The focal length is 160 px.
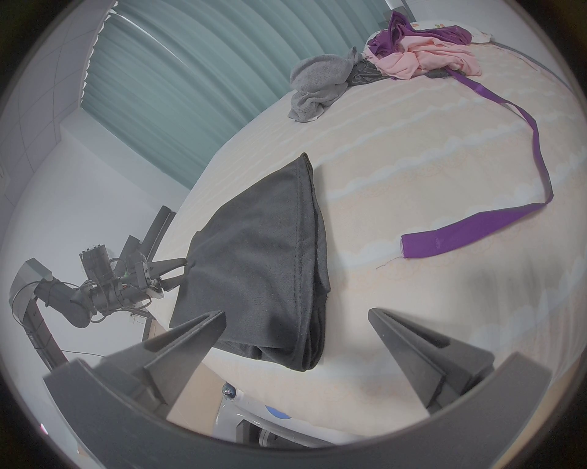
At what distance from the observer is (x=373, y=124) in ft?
0.602

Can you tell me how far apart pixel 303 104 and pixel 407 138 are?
0.254 m

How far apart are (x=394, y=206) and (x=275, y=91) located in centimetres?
165.9

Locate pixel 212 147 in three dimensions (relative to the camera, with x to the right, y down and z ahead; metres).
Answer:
(-1.015, -1.094, 1.697)

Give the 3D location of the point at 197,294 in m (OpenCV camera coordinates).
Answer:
(-0.147, 0.091, 0.212)

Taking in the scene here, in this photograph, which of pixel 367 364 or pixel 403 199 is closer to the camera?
pixel 367 364

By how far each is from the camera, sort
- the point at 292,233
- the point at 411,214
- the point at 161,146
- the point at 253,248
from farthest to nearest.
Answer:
the point at 161,146, the point at 253,248, the point at 292,233, the point at 411,214

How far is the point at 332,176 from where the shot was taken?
180 mm

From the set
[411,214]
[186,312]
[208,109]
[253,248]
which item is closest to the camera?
[411,214]

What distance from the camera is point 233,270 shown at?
0.180 meters

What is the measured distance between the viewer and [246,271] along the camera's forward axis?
0.165 m

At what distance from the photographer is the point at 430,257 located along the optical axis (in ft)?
0.271

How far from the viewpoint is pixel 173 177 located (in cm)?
215.9

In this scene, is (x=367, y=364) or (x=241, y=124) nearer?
(x=367, y=364)

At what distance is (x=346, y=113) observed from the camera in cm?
24.3

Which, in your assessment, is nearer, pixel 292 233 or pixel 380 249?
pixel 380 249

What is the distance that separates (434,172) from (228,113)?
6.202ft

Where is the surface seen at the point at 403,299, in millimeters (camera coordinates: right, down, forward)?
(69, 41, 83)

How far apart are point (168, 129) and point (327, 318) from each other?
249.0 cm

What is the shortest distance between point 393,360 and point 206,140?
226.4 cm

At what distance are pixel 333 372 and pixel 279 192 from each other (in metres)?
0.184

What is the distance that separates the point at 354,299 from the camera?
102 millimetres

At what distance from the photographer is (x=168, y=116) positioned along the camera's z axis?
128.1 centimetres
